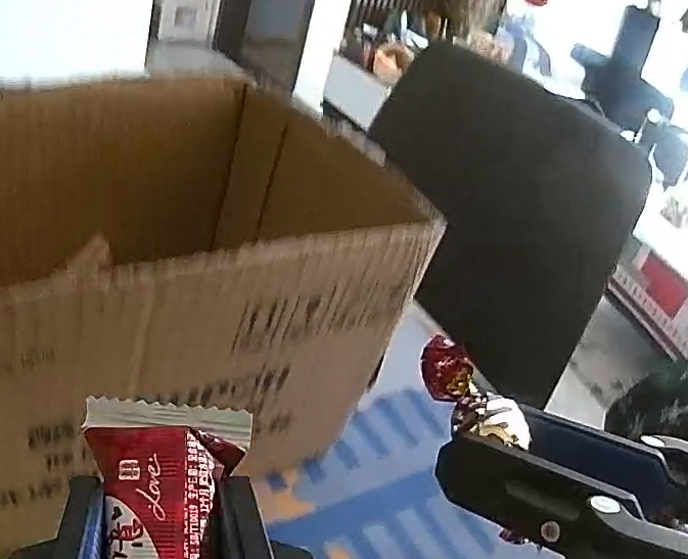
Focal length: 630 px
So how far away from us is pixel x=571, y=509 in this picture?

12.8 cm

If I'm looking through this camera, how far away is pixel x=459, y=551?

30.7 cm

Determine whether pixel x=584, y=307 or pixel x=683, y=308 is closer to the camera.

pixel x=584, y=307

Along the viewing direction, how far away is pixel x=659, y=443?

16.5 cm

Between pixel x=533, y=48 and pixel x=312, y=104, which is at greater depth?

pixel x=533, y=48

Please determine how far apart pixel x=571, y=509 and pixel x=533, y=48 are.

372.4 cm

